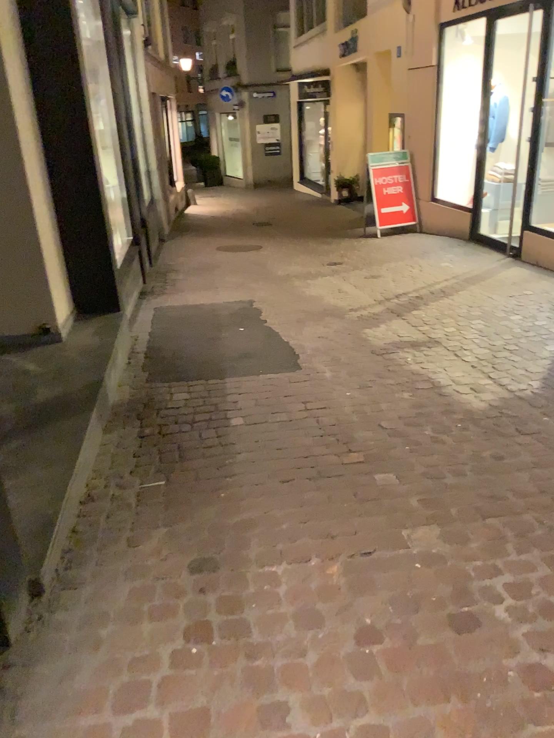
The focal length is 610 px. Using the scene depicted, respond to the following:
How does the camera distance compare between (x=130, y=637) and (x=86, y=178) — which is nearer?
(x=130, y=637)

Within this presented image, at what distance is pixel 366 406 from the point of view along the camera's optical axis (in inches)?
130

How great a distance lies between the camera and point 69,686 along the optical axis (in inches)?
62.9

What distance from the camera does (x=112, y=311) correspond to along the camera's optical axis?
4.53m

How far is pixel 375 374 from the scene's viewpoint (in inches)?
147

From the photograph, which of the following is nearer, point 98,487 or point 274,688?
point 274,688

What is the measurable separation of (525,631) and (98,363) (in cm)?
268

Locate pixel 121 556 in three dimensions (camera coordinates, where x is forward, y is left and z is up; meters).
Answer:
(2.12, 0.53, -0.68)

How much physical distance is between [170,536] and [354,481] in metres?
0.80

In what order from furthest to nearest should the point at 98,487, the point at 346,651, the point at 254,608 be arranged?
1. the point at 98,487
2. the point at 254,608
3. the point at 346,651

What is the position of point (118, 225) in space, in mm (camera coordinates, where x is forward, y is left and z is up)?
(4961, 1274, 1102)

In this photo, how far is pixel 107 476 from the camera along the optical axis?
269cm

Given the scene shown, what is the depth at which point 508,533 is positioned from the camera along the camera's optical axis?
2.17 metres

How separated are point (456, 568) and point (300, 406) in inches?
58.1

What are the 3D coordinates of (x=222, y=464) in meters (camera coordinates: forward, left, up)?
(2.75, 0.24, -0.46)

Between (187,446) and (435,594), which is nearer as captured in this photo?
(435,594)

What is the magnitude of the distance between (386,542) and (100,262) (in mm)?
3088

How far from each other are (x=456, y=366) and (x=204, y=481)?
6.29ft

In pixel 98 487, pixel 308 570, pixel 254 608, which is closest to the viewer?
pixel 254 608

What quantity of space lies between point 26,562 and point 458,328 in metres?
3.44

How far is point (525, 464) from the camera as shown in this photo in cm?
264

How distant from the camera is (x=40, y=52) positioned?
3836mm

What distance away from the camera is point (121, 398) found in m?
3.52
